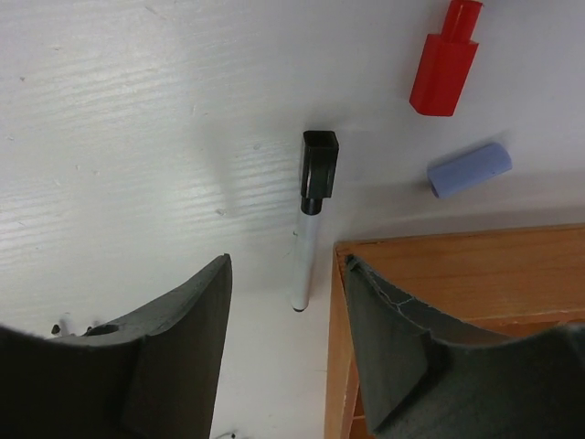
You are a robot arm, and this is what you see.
Horizontal alignment with the red cap seen at (450, 50) requires moving which way, left or right?
right
Is the black cap seen at (322, 146) less than 8 cm from the gripper's fingertips?
Yep.
Give the along-axis distance from the fingertip plane to the red cap seen at (450, 50). Report lengths in centimeters. Digits only.
2.8
